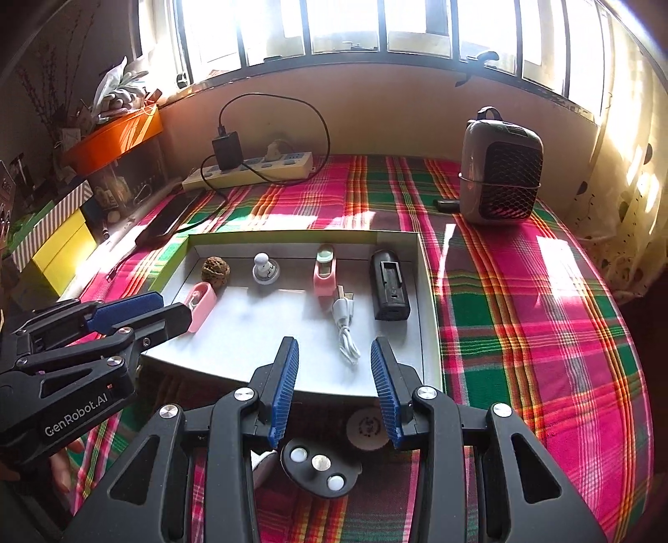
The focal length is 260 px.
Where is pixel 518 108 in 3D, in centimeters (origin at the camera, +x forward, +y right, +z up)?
(32.2, 37.4, 34.4)

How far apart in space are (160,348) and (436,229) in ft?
1.050

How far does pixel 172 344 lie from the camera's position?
0.194m

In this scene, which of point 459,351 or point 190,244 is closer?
point 459,351

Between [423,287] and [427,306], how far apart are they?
2.4 centimetres

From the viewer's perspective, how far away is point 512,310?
194mm

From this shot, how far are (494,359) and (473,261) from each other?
0.378 feet

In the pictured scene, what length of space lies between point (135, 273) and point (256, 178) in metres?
0.254

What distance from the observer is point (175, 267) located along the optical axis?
0.232m

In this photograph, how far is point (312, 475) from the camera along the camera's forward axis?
0.109m

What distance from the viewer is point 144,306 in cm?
13.8

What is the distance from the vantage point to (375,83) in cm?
37.0

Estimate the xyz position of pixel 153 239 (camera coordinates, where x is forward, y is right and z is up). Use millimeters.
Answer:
(309, -262, 60)

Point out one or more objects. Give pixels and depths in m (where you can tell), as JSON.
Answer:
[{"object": "black disc", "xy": [319, 465], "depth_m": 0.109}, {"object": "shallow white tray", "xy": [425, 293], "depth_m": 0.186}, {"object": "pink clip", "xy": [325, 272], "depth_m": 0.219}, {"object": "coiled white cable", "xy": [346, 329]}, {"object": "black box", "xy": [390, 290], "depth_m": 0.196}, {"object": "walnut", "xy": [215, 272], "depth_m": 0.222}]

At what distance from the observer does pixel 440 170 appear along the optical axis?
16.34 inches

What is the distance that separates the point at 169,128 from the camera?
45.4 centimetres

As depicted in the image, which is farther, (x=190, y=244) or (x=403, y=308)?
(x=190, y=244)
